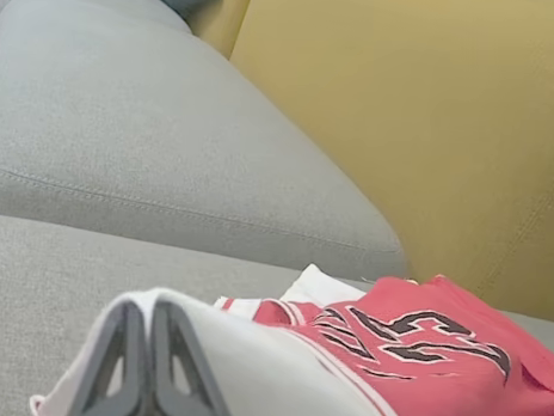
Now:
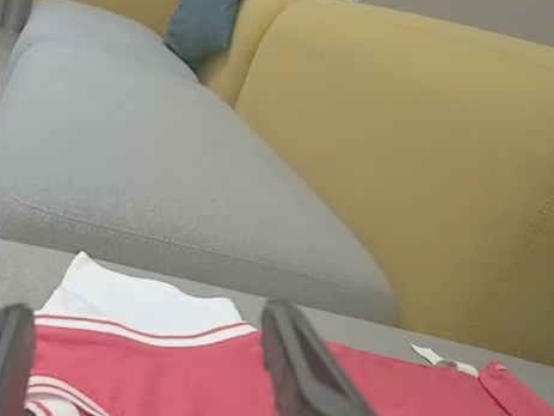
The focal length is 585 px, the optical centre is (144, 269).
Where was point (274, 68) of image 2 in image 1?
[270, 15]
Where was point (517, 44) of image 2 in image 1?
out of view
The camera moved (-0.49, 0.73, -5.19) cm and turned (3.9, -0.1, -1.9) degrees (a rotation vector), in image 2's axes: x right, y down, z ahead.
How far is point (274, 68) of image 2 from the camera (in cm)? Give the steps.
Same point in image 1: (270, 15)
Lens distortion: small
Without the rotation = (270, 15) rotated by (-3.9, 0.1, 1.9) degrees = (275, 65)
Parallax in y = 65 − 68 = -3 px, too small to triangulate
Depth ≈ 146.5 cm
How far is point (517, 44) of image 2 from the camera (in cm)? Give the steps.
Same point in image 1: out of view, so can't triangulate
Depth ≈ 82.0 cm
